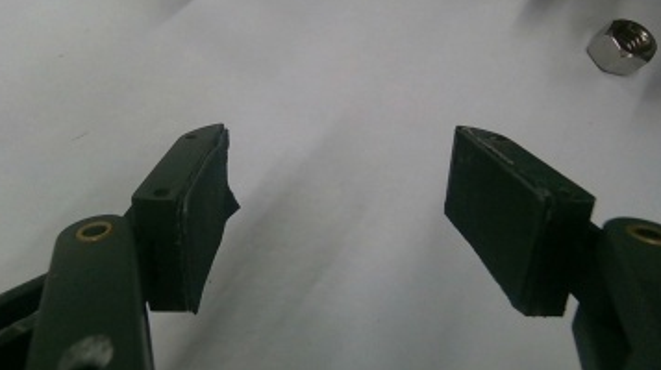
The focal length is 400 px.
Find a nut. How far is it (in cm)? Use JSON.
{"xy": [621, 45], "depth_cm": 16.9}
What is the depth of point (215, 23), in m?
0.162
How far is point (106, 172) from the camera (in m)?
0.132
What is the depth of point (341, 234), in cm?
13.4
